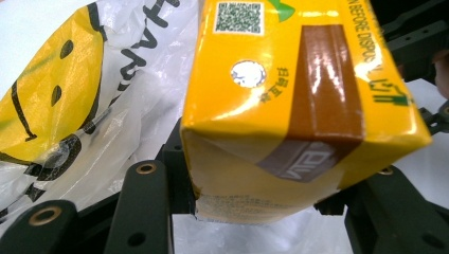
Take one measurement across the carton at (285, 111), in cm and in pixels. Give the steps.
Actual span ≈ 4.7 cm
Edges: (184, 111), (416, 111)
Span in pixels = 416 - 184 = 232 px
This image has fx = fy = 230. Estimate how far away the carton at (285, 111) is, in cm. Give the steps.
Depth = focal length * actual span / span in pixels = 230 * 4.7 / 232 = 4.7 cm
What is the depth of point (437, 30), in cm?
15.6
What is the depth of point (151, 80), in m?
0.176
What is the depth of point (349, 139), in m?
0.044
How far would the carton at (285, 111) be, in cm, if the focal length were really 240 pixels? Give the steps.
Depth = focal length * actual span / span in pixels = 240 * 4.7 / 232 = 4.9 cm
